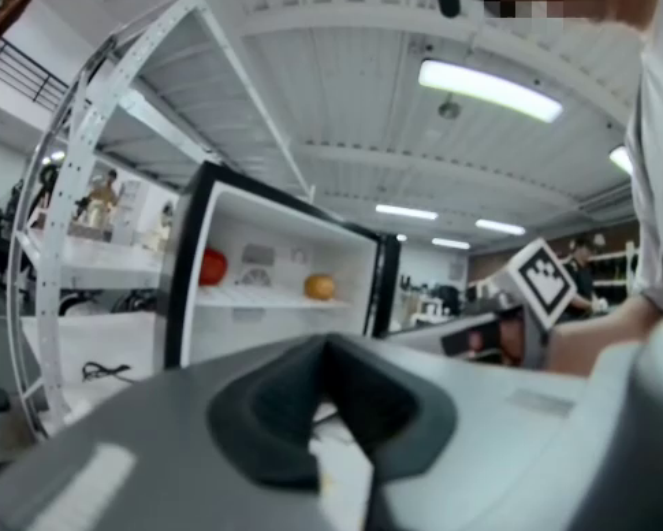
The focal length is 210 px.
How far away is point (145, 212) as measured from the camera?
9.920ft

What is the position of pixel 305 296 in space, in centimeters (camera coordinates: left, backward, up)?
(6.1, -48.7, -7.4)

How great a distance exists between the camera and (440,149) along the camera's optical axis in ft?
7.360

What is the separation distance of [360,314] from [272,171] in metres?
1.493

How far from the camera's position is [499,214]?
3694 millimetres

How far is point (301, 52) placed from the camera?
1.176 meters

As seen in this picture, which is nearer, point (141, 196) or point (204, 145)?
point (204, 145)

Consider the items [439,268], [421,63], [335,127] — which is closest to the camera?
[421,63]

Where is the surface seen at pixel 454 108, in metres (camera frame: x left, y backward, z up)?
(-0.976, -1.177, 1.169)

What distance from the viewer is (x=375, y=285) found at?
490mm

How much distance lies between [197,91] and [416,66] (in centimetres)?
166.7

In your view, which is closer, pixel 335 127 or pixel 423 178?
pixel 335 127

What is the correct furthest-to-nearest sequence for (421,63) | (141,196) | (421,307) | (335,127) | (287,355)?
(421,307), (141,196), (335,127), (421,63), (287,355)

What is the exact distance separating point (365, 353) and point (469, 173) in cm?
341.4

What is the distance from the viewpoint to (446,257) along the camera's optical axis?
19.781ft

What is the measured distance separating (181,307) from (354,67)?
6.869ft

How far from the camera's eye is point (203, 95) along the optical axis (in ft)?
2.222

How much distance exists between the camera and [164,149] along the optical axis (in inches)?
20.49

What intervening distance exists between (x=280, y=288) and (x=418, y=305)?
4867 millimetres

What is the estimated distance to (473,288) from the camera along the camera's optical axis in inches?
8.62

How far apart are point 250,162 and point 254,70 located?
2.757 feet

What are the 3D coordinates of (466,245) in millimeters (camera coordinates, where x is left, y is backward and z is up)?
(-4075, -5596, 489)

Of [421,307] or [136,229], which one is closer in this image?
[136,229]
